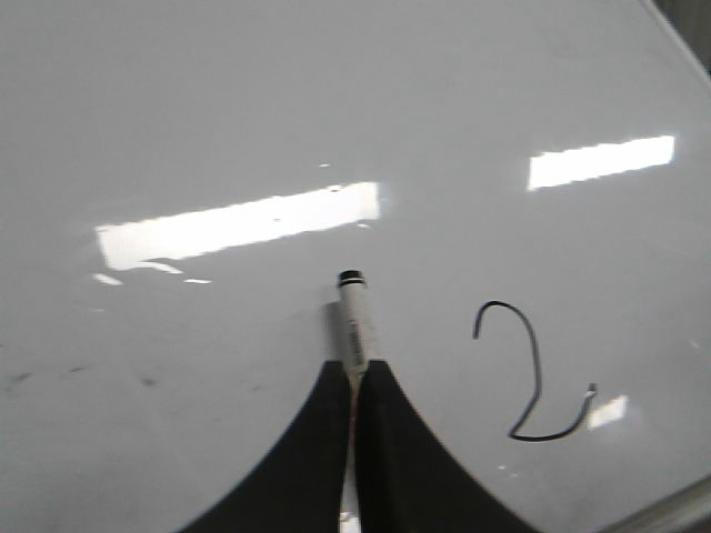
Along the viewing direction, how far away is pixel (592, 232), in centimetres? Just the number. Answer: 40.6
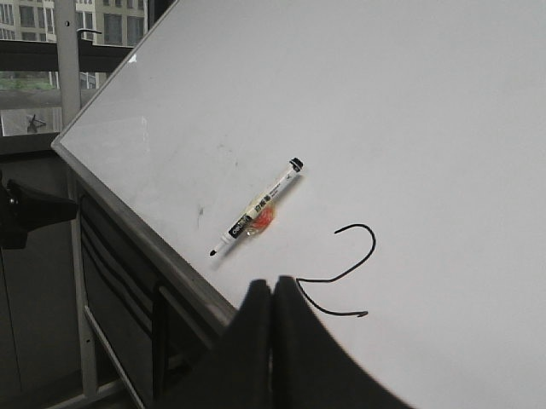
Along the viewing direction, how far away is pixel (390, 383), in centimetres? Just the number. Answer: 29.8
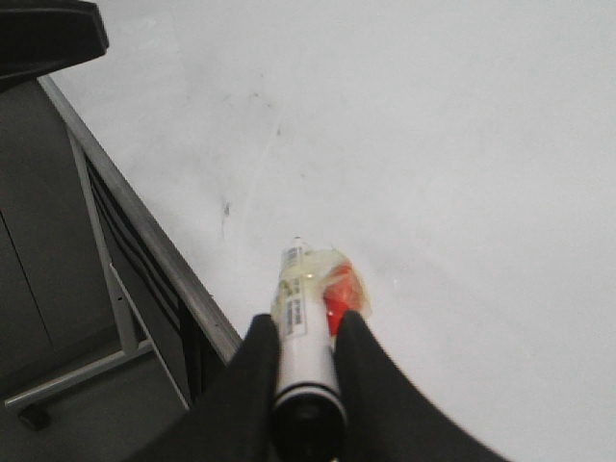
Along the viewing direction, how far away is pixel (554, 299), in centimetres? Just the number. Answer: 22.2
